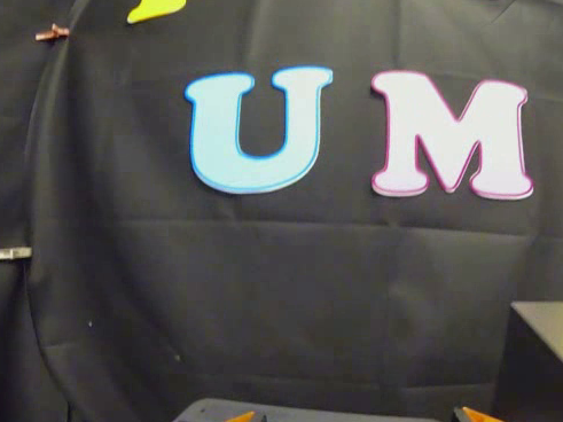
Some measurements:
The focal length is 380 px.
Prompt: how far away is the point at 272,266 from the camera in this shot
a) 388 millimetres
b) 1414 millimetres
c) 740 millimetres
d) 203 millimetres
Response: c) 740 millimetres

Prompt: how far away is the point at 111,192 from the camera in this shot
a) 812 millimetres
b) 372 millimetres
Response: a) 812 millimetres

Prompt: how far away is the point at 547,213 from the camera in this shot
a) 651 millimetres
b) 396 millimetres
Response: a) 651 millimetres

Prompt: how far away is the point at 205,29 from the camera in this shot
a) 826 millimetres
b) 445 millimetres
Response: a) 826 millimetres

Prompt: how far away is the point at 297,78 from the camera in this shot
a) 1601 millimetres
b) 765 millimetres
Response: b) 765 millimetres

